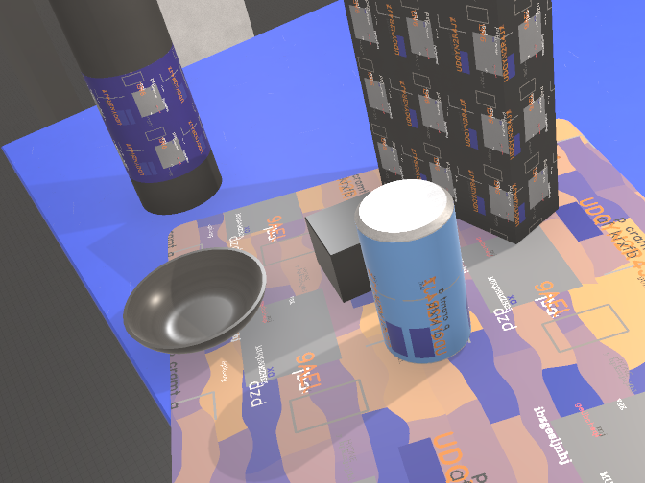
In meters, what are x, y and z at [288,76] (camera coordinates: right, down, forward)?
(-0.044, -0.215, 0.974)

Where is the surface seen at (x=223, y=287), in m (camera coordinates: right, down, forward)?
(-0.085, 0.039, 0.650)

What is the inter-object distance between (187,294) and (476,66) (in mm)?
308

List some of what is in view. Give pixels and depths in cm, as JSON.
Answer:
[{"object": "can", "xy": [415, 269], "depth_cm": 47.7}, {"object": "bowl", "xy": [196, 300], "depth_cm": 64.6}]

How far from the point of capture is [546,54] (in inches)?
21.53

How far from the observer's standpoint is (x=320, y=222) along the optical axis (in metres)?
0.61

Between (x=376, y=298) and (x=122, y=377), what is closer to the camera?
(x=376, y=298)

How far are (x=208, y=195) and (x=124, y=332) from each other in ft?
0.62

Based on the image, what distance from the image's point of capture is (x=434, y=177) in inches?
25.69

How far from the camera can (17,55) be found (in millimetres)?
1621

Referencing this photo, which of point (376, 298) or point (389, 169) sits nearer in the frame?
point (376, 298)

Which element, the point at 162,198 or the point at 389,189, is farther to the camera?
the point at 162,198

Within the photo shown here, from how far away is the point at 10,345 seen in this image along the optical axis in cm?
190.2

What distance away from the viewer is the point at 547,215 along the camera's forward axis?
0.63 metres

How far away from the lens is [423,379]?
526mm

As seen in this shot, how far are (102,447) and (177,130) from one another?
1.04 metres

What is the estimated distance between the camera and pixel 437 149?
0.63m

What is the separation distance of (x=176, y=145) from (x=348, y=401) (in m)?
0.33
